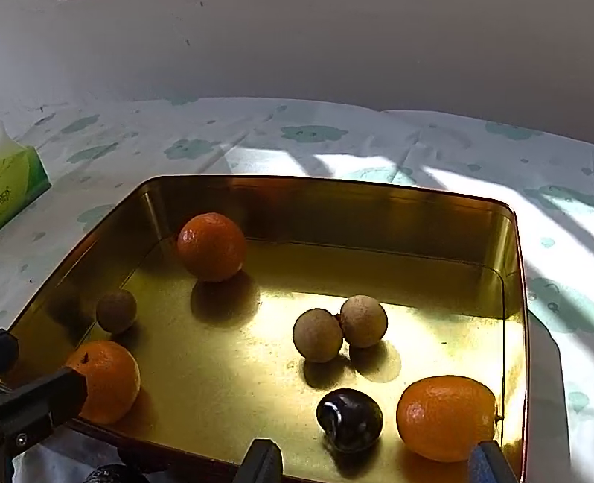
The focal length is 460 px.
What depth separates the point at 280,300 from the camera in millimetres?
259

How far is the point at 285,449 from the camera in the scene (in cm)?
18.2

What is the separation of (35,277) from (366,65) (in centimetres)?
48.6

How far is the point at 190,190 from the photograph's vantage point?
11.72 inches

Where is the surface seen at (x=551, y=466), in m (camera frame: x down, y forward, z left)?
(0.092, 0.153, -0.106)

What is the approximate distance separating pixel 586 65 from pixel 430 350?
0.462 meters

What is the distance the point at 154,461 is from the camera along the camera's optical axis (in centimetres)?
14.2

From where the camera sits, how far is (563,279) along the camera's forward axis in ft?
0.813

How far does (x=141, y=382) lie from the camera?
0.730ft

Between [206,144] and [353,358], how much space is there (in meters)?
0.320

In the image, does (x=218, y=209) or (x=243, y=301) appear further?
(x=218, y=209)

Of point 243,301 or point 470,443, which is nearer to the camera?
point 470,443

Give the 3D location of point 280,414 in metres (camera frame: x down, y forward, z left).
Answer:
(0.077, 0.197, 0.009)

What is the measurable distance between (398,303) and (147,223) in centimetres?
17.8

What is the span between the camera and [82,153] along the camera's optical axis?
52.1 cm

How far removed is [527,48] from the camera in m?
0.484

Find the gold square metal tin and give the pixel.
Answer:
(515, 290)

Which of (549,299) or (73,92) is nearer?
(549,299)
